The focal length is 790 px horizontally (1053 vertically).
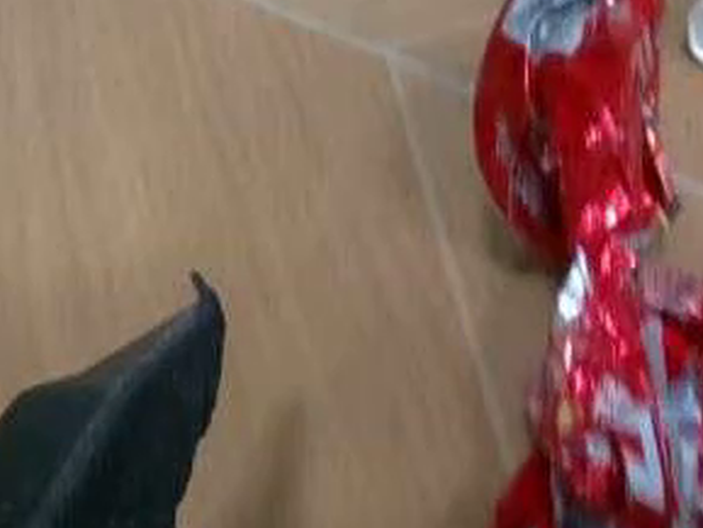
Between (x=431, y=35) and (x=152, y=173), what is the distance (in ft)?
0.291

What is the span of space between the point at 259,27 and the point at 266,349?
9.6 cm

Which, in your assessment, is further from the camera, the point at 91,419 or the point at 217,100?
the point at 217,100

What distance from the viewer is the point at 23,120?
252 mm

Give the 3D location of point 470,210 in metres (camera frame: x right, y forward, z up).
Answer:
(0.033, 0.209, 0.011)

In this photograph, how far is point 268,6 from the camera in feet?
0.870

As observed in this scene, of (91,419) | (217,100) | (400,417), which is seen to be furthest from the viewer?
(217,100)

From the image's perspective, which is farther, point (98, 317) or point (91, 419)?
point (98, 317)

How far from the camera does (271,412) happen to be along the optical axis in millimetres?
188

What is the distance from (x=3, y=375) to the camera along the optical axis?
205 millimetres

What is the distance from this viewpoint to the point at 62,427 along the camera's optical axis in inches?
3.47

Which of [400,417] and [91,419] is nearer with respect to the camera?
[91,419]

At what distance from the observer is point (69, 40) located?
10.61 inches

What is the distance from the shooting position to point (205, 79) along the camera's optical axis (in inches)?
9.87

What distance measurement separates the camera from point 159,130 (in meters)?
0.242

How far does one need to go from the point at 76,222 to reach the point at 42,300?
0.067 feet

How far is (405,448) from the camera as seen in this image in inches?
6.98

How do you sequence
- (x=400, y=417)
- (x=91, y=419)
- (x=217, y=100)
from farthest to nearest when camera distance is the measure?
(x=217, y=100) → (x=400, y=417) → (x=91, y=419)

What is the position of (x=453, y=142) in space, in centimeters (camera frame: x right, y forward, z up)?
(3.0, 22.3, 2.6)

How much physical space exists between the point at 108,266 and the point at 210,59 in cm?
6.4

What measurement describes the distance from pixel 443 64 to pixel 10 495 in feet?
0.597

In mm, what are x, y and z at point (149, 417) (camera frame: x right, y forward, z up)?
(-24, 98, -14)

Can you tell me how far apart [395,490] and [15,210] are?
0.127 meters
